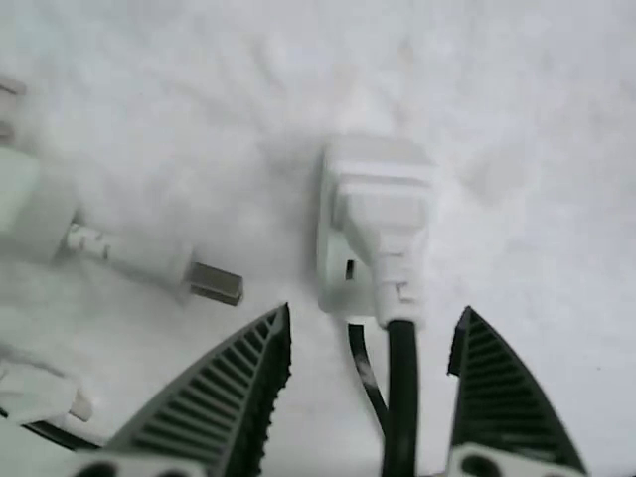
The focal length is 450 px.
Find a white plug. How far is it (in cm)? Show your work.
Pixel: (376, 194)
Endpoints: (366, 315), (380, 138)
Apparent span = √((380 - 366)² + (315 - 138)²) = 178 px
Actual span ≈ 5.1 cm
Distance = focal length · actual span / apparent span = 450 · 5.1 / 178 = 12.9 cm
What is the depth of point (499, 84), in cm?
11.7
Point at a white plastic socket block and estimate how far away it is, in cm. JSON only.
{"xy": [392, 163], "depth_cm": 12.0}
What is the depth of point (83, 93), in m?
0.115
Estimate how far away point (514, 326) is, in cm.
16.3
